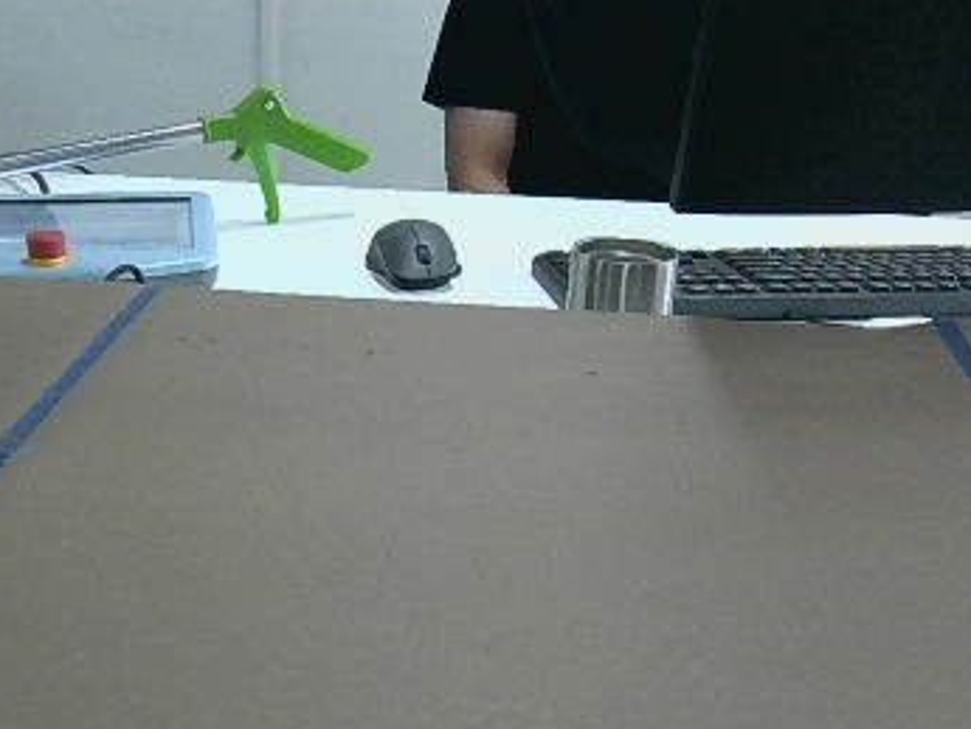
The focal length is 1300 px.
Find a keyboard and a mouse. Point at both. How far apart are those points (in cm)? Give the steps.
Keyboard: pixel (744, 282), depth ≈ 99.7 cm
Mouse: pixel (412, 254), depth ≈ 103.5 cm
Difference in the image plane ≈ 25.5 cm
Depth difference = 103.5 - 99.7 = 3.8 cm
Total distance = √(difference in the image plane² + depth difference²) = √(25.5² + 3.8²) = 25.8 cm
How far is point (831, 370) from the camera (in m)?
0.593
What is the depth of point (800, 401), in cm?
56.0
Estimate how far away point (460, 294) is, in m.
1.018
